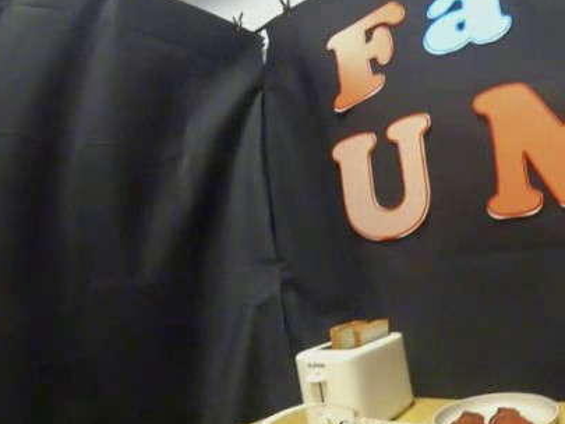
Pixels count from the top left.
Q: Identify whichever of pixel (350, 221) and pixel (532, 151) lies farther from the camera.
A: Pixel (350, 221).
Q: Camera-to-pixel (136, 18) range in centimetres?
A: Roughly 109 centimetres.
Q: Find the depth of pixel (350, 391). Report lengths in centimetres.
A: Roughly 61 centimetres.
